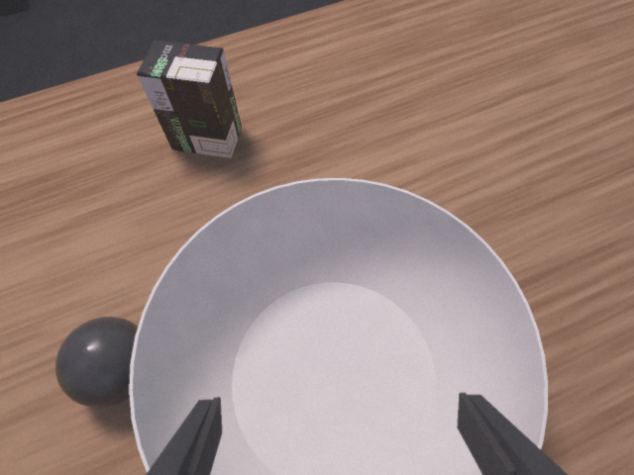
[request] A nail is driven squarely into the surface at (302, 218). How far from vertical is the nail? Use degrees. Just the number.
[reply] 74
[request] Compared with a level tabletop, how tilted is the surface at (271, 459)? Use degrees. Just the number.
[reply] 0
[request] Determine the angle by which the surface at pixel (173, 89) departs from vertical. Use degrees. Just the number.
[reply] 0
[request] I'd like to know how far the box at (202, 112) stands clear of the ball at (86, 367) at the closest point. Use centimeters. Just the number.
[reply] 12.4
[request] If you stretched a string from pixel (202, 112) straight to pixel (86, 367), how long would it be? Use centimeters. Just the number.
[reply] 15.2
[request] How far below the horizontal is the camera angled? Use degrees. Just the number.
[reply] 62
